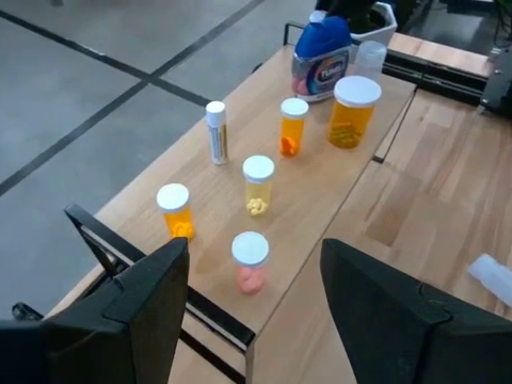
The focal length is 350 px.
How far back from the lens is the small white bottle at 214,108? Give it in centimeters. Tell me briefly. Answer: That's 32.8 centimeters.
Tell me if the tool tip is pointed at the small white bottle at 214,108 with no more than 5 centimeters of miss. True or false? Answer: true
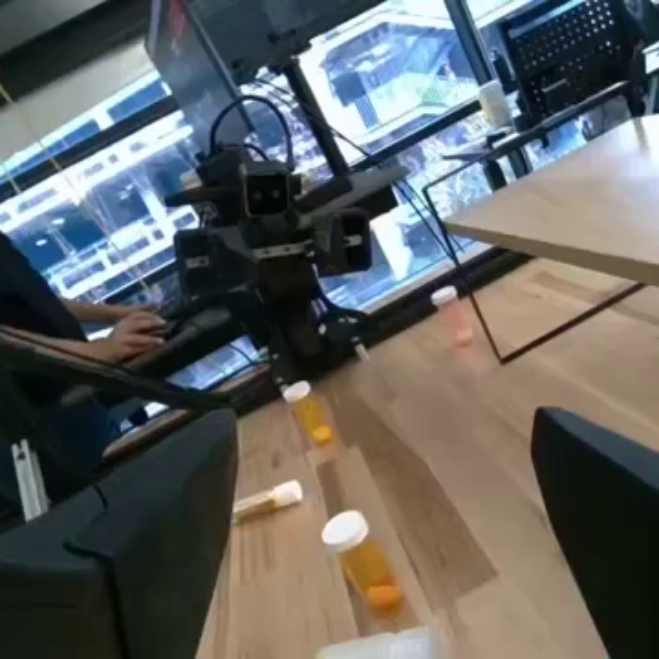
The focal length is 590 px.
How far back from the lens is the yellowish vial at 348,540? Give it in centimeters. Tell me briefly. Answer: That's 32.6 centimeters.
